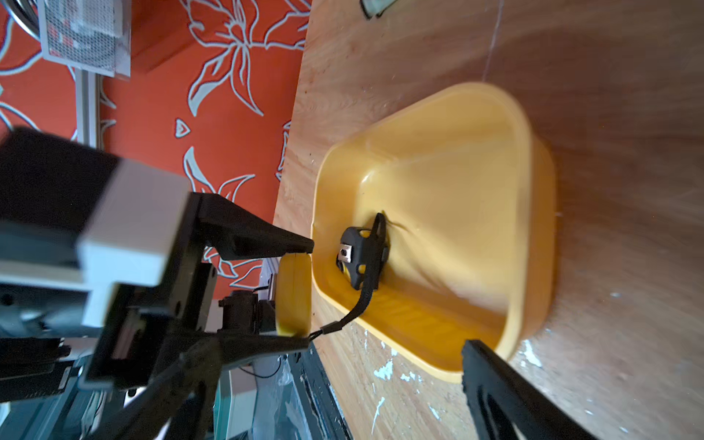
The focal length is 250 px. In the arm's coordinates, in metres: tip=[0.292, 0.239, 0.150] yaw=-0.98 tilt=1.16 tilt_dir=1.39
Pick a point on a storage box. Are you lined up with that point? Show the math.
Storage box: pixel (457, 172)
Spot straight below the gripper: (522, 324)
Offset right in the image ≈ -0.034 m
Offset up in the image ≈ 0.112 m
Image right, in the arm's axes = (cos(yaw), sin(yaw)) = (cos(-0.98), sin(-0.98)) = (0.557, -0.830)
Image up, in the arm's axes = (-sin(yaw), cos(yaw)) = (0.830, 0.557)
Move = offset right × image right + offset up × image up = -0.034 × (0.557, -0.830) + 0.112 × (0.830, 0.557) = (0.074, 0.091) m
Goal = tip + move = (0.292, 0.239) + (0.074, 0.091) = (0.366, 0.330) m
Length of the move = √(0.074² + 0.091²) = 0.117 m
Lined up (within 0.02 m)? 0.117 ≥ 0.02, so no
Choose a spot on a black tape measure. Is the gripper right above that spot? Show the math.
Black tape measure: pixel (362, 259)
Spot straight below the gripper: (522, 324)
Offset right in the image ≈ -0.134 m
Offset up in the image ≈ 0.045 m
Image right, in the arm's axes = (cos(yaw), sin(yaw)) = (cos(-0.98), sin(-0.98)) = (0.557, -0.830)
Image up, in the arm's axes = (-sin(yaw), cos(yaw)) = (0.830, 0.557)
Move = offset right × image right + offset up × image up = -0.134 × (0.557, -0.830) + 0.045 × (0.830, 0.557) = (-0.037, 0.136) m
Goal = tip + move = (0.292, 0.239) + (-0.037, 0.136) = (0.255, 0.375) m
Length of the move = √((-0.037)² + 0.136²) = 0.141 m
Lined up (within 0.02 m)? 0.141 ≥ 0.02, so no
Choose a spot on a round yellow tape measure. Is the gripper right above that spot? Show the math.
Round yellow tape measure: pixel (293, 293)
Spot straight below the gripper: (522, 324)
Offset right in the image ≈ -0.073 m
Offset up in the image ≈ 0.017 m
Image right, in the arm's axes = (cos(yaw), sin(yaw)) = (cos(-0.98), sin(-0.98)) = (0.557, -0.830)
Image up, in the arm's axes = (-sin(yaw), cos(yaw)) = (0.830, 0.557)
Move = offset right × image right + offset up × image up = -0.073 × (0.557, -0.830) + 0.017 × (0.830, 0.557) = (-0.027, 0.070) m
Goal = tip + move = (0.292, 0.239) + (-0.027, 0.070) = (0.265, 0.309) m
Length of the move = √((-0.027)² + 0.070²) = 0.075 m
Lined up (within 0.02 m)? 0.075 ≥ 0.02, so no
